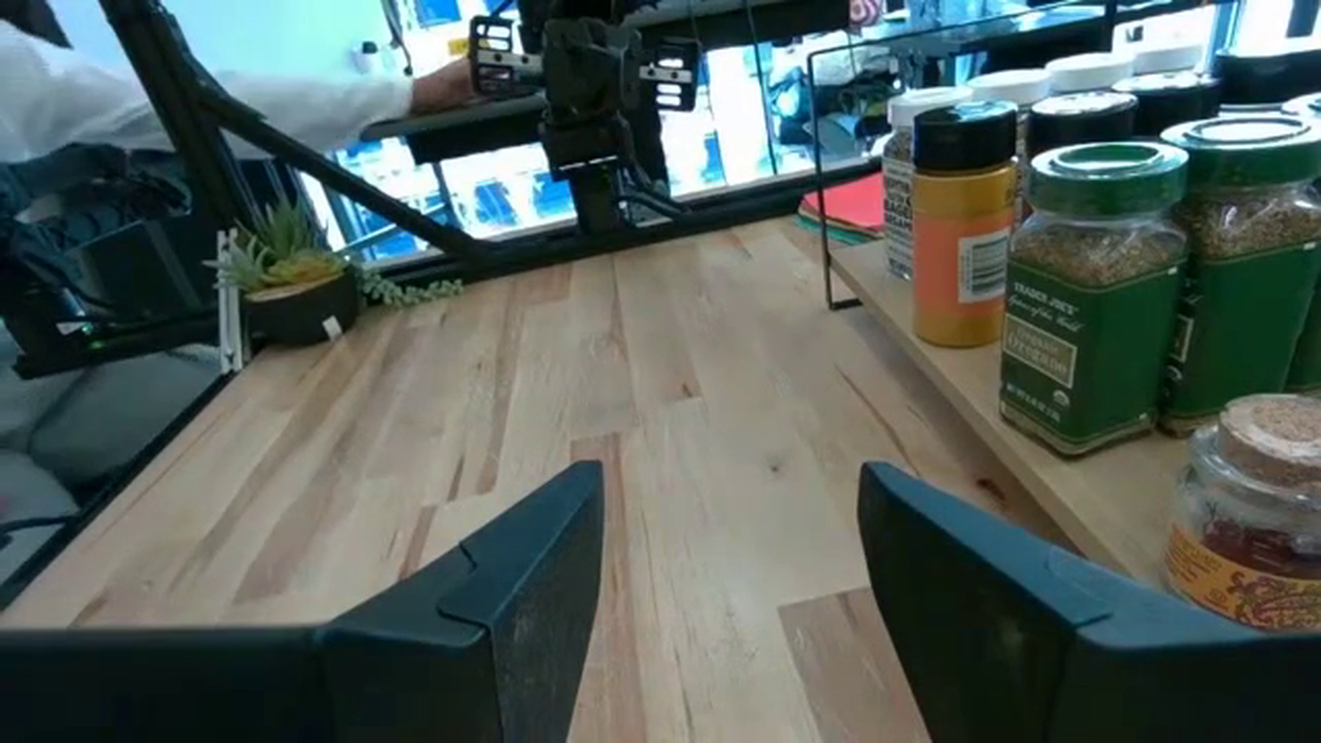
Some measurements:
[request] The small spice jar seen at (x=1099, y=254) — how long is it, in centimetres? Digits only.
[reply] 11.1
